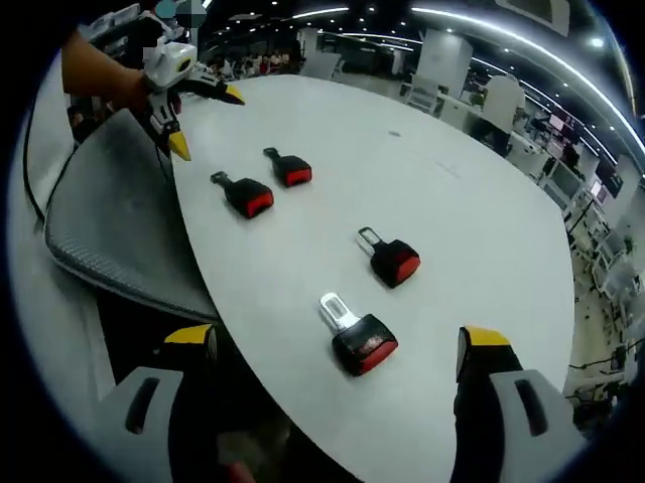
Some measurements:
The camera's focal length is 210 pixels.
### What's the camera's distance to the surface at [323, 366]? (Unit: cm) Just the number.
19.1

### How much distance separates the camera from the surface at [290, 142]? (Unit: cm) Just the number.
54.1

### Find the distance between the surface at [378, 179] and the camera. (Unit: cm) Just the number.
47.1

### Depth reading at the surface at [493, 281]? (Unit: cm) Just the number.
29.9

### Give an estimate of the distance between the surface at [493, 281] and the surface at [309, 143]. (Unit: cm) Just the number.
55.0

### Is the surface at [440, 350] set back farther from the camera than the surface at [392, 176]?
nope

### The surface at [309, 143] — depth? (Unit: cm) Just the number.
54.5

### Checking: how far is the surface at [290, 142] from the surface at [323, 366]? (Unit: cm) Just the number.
54.4

